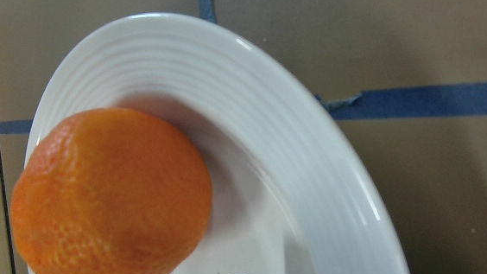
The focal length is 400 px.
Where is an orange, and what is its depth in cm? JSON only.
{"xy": [110, 207], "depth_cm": 13.3}
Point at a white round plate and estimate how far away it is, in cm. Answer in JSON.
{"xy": [302, 225], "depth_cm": 12.7}
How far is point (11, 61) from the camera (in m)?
0.288
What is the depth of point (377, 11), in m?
0.133
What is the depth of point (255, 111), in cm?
13.0
